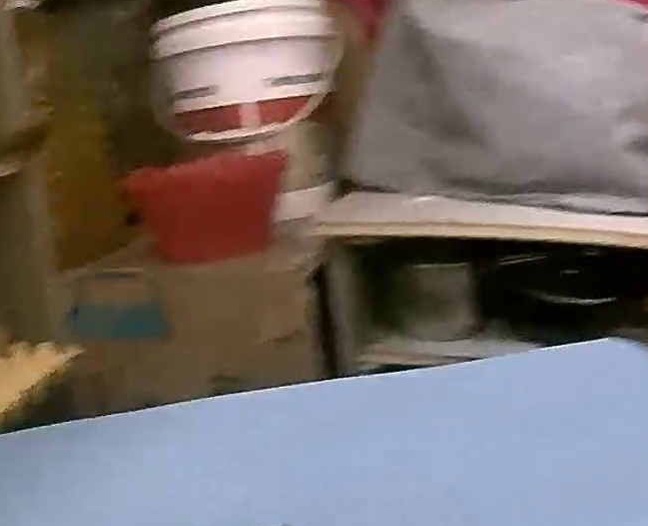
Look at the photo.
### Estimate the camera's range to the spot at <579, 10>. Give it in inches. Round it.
Roughly 30 in.

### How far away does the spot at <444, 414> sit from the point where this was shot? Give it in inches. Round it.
17 in or so.

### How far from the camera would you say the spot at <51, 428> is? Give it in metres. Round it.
Depth: 0.45 m.

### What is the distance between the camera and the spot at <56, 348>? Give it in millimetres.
That's 784 mm.

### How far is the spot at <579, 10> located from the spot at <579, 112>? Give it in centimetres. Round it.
~15 cm

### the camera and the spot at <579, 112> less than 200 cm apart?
Yes.

